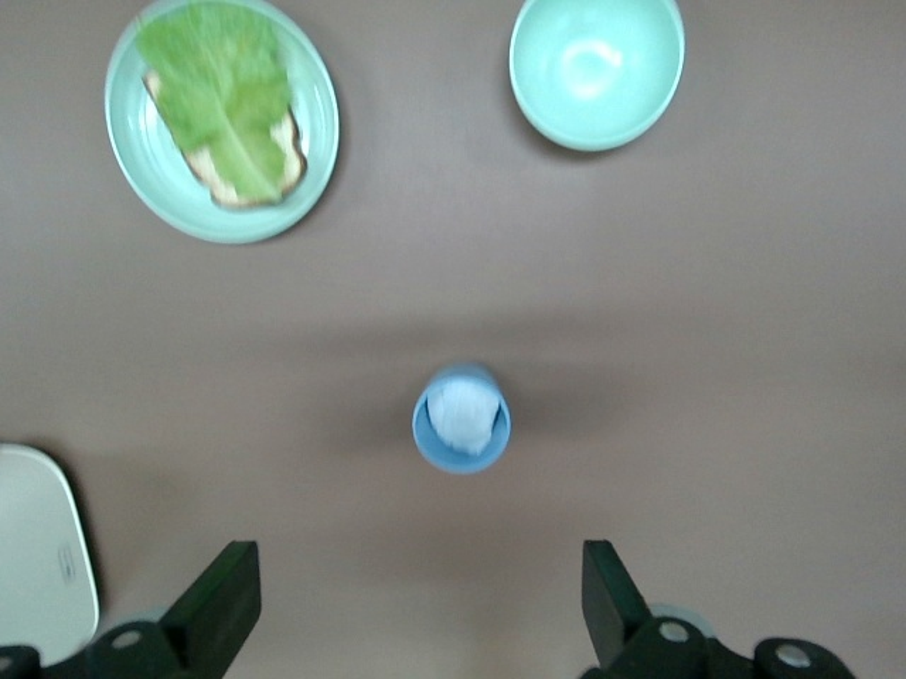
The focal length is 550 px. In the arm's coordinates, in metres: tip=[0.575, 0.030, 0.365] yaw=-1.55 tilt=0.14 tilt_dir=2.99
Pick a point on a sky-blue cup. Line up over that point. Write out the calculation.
Sky-blue cup: pixel (439, 453)
Spot straight below the gripper: (455, 323)
Offset right in the picture ≈ -0.014 m
Offset up in the picture ≈ -0.097 m
Picture right, in the arm's axes = (cos(yaw), sin(yaw)) = (cos(-1.55), sin(-1.55)) = (0.021, -1.000)
Picture up, in the arm's axes = (-sin(yaw), cos(yaw)) = (1.000, 0.021)
Move = offset right × picture right + offset up × picture up = -0.014 × (0.021, -1.000) + (-0.097) × (1.000, 0.021) = (-0.097, 0.012) m
New position = tip + move = (0.575, 0.030) + (-0.097, 0.012) = (0.478, 0.042) m
Distance to move = √((-0.097)² + 0.012²) = 0.098 m
Lined up to begin with (within 0.02 m)? 0.098 ≥ 0.02, so no
